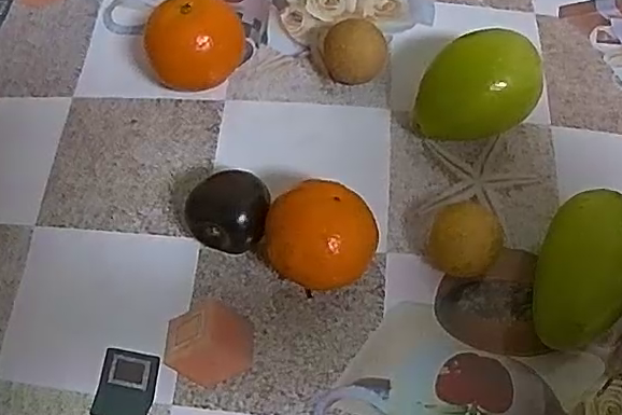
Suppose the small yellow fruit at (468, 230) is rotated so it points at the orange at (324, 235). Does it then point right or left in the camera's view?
left
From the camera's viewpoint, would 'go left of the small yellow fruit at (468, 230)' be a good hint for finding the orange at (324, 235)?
yes
